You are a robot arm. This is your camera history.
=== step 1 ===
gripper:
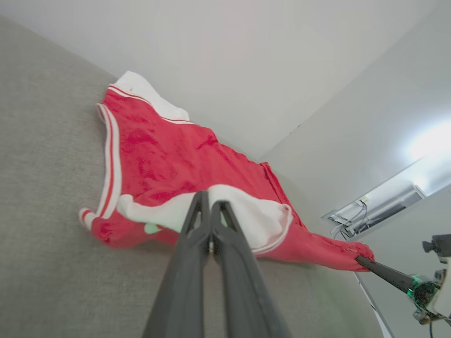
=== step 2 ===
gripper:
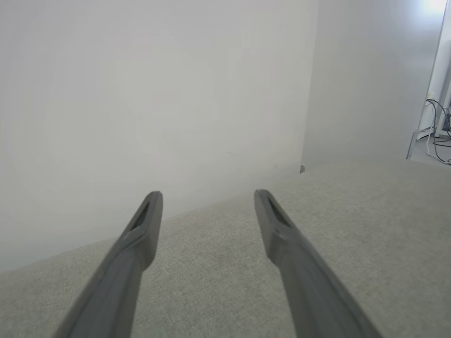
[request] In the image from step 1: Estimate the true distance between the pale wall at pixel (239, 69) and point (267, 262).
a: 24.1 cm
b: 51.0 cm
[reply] b
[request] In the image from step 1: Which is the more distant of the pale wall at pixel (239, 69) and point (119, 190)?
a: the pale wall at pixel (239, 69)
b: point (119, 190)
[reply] a
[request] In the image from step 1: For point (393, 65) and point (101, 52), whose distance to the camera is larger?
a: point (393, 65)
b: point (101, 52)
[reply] a
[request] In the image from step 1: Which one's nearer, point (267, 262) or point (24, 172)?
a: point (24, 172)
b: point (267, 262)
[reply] a
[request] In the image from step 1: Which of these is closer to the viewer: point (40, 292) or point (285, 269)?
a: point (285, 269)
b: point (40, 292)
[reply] b
